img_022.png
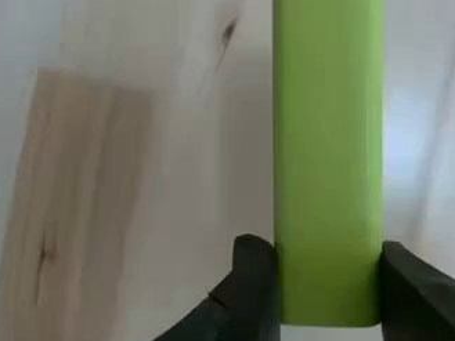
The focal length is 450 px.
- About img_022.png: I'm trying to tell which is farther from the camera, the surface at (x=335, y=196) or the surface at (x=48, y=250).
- The surface at (x=48, y=250), it's more distant.
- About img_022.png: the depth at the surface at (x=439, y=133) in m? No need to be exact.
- Close to 0.14 metres.
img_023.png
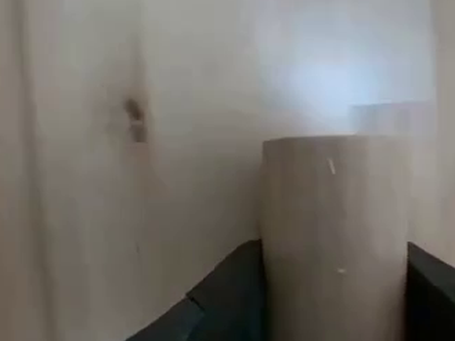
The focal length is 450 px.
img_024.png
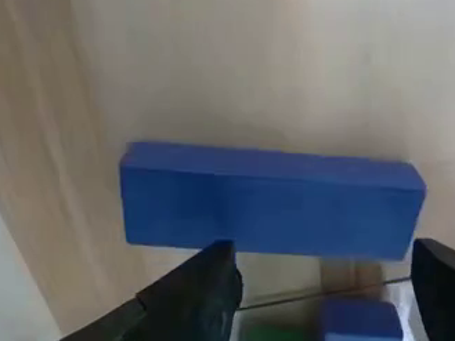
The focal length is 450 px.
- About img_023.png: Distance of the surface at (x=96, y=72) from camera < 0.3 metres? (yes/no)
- yes
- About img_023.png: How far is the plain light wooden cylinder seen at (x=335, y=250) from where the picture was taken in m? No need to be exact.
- Around 0.08 metres.
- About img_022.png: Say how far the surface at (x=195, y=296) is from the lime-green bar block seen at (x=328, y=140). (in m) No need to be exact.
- It comes to 0.08 metres.
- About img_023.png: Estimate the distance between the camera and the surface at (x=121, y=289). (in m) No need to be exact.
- The surface at (x=121, y=289) sits about 0.11 metres away.
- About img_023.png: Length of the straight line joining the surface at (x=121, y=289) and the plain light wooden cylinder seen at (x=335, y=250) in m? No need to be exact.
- 0.06 metres or so.
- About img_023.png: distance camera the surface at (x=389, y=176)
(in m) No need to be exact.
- 0.08 metres, roughly.
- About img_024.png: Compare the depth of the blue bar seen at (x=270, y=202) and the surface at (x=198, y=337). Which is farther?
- Farther: the blue bar seen at (x=270, y=202)
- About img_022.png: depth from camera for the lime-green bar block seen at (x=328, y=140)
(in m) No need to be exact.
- Maybe 0.09 metres.
